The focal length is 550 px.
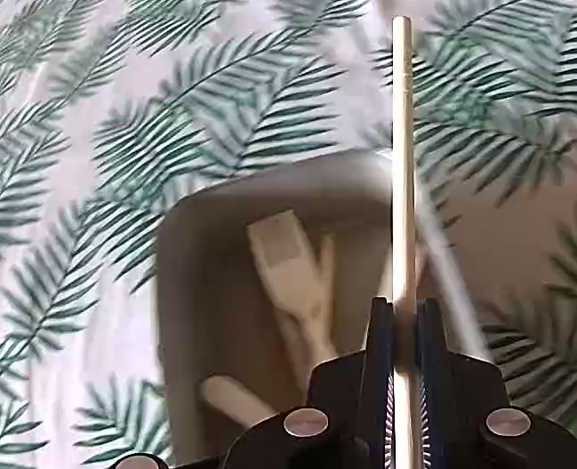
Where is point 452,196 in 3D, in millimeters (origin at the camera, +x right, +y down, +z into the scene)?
(88, -20, 286)

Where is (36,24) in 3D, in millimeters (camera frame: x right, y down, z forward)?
(-281, -211, 514)

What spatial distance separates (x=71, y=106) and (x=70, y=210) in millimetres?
110

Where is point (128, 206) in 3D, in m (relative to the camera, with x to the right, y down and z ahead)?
(-0.102, -0.016, 0.338)

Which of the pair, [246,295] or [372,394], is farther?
[246,295]

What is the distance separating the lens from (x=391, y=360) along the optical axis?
10.4 cm

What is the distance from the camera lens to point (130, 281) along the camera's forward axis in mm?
306

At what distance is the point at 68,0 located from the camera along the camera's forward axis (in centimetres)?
52.5

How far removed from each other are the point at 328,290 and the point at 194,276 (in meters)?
0.07

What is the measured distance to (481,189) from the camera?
0.28 meters

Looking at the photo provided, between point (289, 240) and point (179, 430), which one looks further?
point (289, 240)

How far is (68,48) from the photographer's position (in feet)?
1.52

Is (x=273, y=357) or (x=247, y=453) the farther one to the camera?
(x=273, y=357)

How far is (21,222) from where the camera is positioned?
0.35 meters

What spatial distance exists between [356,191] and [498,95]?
0.13 m

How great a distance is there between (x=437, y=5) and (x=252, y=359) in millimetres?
295

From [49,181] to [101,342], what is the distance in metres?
0.14

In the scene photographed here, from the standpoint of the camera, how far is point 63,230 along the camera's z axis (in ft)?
1.12

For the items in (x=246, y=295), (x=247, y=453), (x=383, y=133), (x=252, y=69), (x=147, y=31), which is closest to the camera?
(x=247, y=453)

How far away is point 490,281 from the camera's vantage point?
25.5 centimetres

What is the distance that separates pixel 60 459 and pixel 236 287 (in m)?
0.14

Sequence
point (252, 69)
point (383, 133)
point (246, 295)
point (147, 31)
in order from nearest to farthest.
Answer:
point (246, 295), point (383, 133), point (252, 69), point (147, 31)

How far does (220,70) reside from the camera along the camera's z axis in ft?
1.28
